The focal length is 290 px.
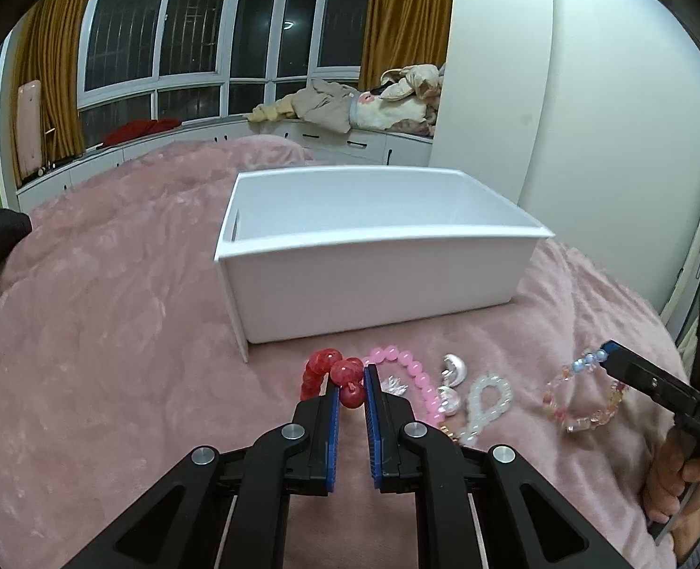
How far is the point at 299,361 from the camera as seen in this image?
0.213 m

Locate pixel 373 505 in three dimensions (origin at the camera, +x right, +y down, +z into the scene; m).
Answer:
(0.014, 0.121, 0.125)

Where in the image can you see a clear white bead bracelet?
[485,405]

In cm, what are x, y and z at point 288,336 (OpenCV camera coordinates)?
(-5.0, 4.1, 22.6)

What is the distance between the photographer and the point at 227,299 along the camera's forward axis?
0.177 metres

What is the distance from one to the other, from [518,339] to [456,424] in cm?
11.9

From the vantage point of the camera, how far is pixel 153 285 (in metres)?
0.256

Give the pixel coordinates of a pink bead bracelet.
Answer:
[410,379]

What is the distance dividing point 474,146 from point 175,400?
3.635 feet

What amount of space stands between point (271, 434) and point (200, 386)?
138 mm

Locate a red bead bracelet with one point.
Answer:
(332,373)

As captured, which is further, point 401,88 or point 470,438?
point 401,88

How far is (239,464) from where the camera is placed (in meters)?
0.065

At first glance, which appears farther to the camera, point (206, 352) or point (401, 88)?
point (401, 88)

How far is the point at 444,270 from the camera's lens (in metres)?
0.222

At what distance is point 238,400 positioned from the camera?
0.571 ft

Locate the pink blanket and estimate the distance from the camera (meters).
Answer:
(109,332), 0.196 meters

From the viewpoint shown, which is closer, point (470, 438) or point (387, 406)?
point (387, 406)

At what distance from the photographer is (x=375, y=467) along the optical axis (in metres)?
0.064

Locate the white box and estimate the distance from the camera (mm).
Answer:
(372, 280), 210 mm

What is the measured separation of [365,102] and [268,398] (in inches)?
62.21

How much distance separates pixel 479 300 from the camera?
26.5 centimetres
